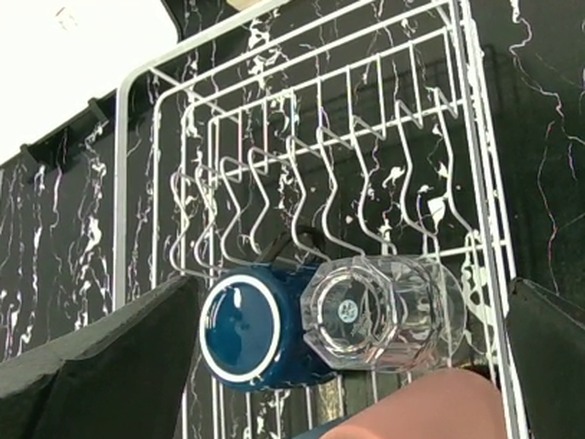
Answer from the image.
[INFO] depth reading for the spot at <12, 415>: 74 mm
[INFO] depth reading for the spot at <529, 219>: 376 mm
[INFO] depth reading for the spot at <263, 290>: 371 mm
